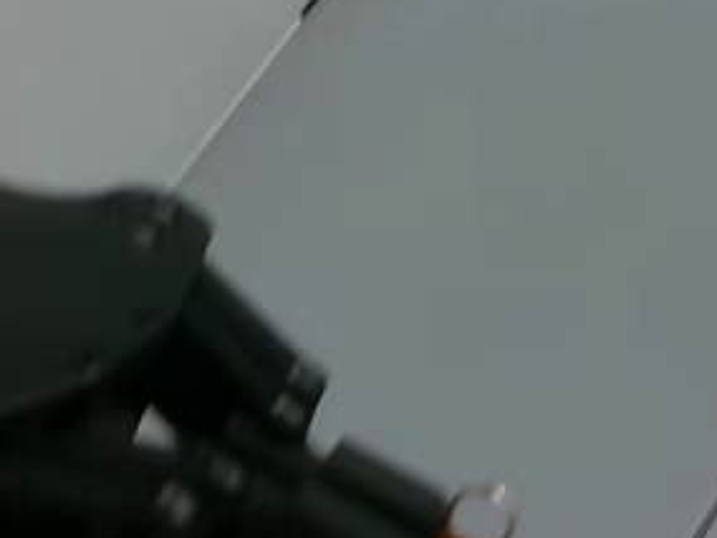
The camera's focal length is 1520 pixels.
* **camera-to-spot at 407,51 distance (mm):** 792
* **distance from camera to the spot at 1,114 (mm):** 779
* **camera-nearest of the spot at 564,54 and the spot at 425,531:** spot at 425,531
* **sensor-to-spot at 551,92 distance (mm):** 712
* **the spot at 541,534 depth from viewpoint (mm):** 584
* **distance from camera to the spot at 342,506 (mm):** 216
